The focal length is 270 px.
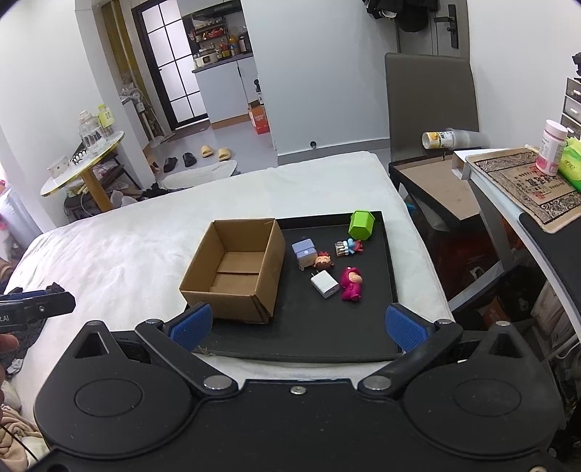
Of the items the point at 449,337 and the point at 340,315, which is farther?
the point at 340,315

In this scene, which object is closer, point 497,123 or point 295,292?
point 295,292

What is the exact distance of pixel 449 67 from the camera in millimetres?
683

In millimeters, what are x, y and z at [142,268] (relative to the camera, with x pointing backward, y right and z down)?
(-625, -410, 73)

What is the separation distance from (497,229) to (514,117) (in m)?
0.46

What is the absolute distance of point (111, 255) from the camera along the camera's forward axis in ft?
2.29

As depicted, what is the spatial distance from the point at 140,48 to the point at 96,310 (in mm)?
3161

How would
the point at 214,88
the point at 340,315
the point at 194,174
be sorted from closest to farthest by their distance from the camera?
1. the point at 340,315
2. the point at 194,174
3. the point at 214,88

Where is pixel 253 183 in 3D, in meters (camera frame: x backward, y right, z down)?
(-0.811, -0.139, -0.173)

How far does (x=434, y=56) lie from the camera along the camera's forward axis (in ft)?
2.22

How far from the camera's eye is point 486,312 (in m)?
0.65

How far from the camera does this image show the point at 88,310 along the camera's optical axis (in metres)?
0.54

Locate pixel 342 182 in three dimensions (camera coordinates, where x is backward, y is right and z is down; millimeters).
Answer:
(-724, 119, -158)

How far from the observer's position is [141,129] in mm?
2472

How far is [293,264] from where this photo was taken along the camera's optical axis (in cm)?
54.4

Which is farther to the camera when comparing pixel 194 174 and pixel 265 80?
pixel 194 174

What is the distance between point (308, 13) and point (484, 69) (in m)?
1.01

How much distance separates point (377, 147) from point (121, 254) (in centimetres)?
160.2

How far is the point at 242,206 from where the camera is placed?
2.420ft

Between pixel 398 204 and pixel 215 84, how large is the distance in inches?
95.50

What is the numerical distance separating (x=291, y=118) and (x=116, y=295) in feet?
4.66

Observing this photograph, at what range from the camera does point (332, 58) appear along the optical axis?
1307mm

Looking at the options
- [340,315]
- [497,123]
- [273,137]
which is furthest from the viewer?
[273,137]
